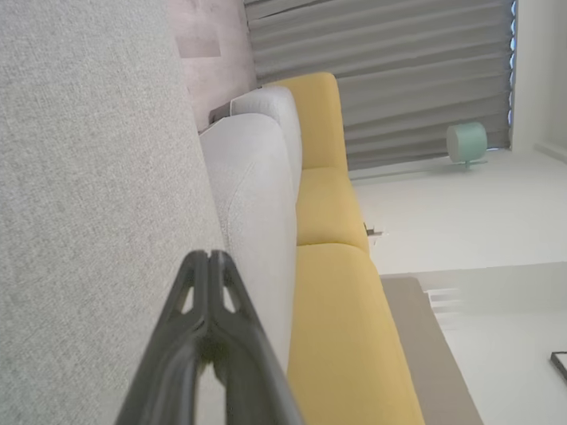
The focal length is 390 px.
[INFO] far object the point at (442, 233) vs the point at (330, 332): the point at (442, 233)
[INFO] the point at (470, 222) distance to camera: 2.52 m
[INFO] farther object (the point at (264, 137) | the point at (100, 125)): the point at (264, 137)
[INFO] the point at (383, 10) observed depth: 3.39 m
[INFO] the point at (306, 371) range from camera: 1.06 m
